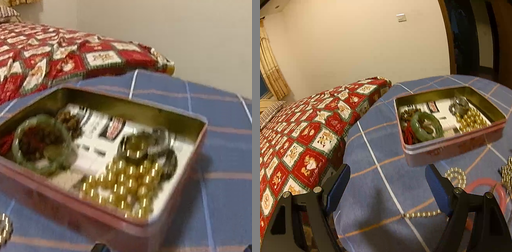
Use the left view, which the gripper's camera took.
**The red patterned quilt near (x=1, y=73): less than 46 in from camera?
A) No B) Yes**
B)

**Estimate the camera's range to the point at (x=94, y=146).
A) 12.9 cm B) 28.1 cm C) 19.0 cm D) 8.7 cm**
B)

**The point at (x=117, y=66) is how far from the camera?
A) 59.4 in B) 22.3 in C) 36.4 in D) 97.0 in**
B)

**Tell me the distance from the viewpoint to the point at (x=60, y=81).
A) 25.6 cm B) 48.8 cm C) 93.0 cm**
B)

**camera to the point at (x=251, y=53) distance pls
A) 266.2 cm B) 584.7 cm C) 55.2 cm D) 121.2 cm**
D)

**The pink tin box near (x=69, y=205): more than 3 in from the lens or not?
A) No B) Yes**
B)

